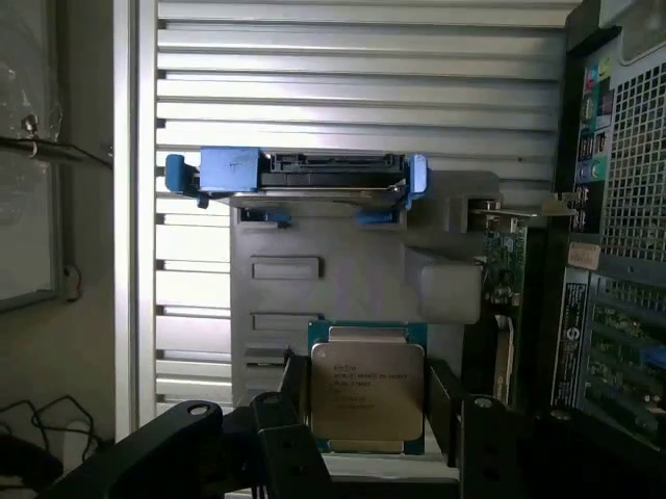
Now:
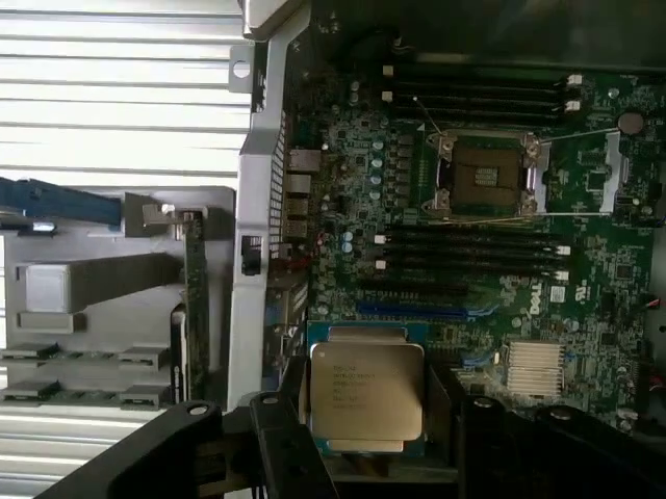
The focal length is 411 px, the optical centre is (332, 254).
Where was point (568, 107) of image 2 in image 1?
out of view
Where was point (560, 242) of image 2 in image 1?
out of view
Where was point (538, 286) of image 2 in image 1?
out of view
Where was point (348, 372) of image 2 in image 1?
moved
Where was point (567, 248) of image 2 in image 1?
out of view
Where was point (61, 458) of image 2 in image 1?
hidden
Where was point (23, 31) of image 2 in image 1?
out of view
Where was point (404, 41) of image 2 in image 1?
out of view
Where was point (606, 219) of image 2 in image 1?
out of view
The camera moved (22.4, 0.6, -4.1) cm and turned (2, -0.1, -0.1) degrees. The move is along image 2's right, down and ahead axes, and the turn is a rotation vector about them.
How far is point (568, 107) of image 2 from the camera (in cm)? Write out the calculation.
Same point in image 1: out of view, so can't triangulate
Depth by eye ~ 32.3 cm
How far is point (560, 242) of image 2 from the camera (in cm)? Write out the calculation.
Same point in image 1: out of view, so can't triangulate
Depth by eye ~ 34.1 cm
